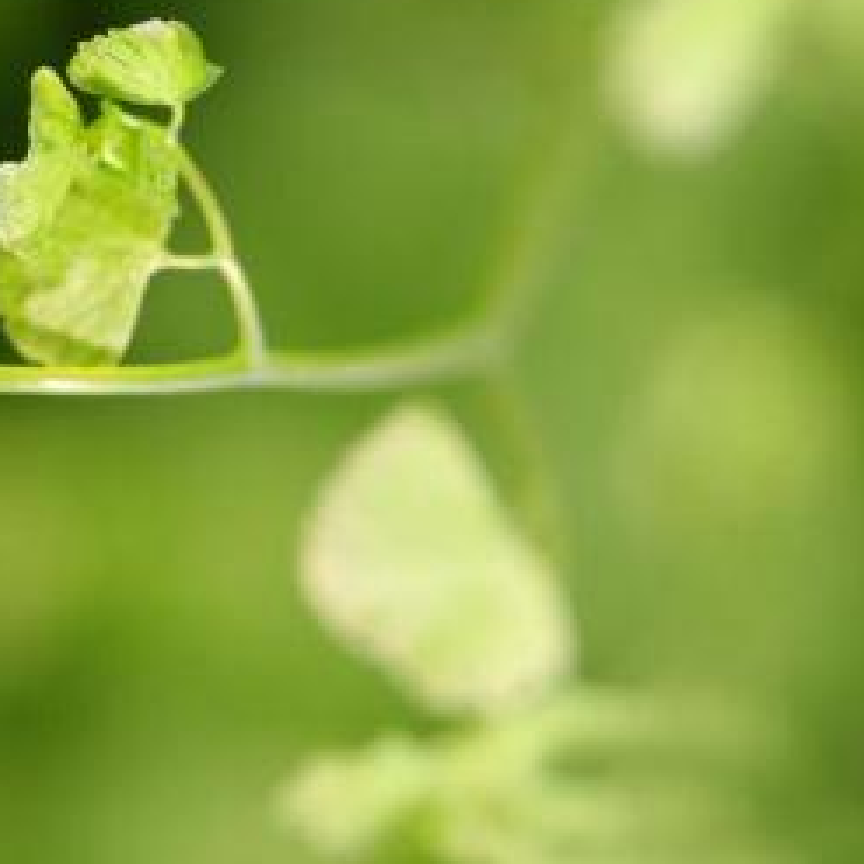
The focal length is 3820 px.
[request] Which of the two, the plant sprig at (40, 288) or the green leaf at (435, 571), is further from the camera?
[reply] green leaf
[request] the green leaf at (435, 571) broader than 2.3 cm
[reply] No
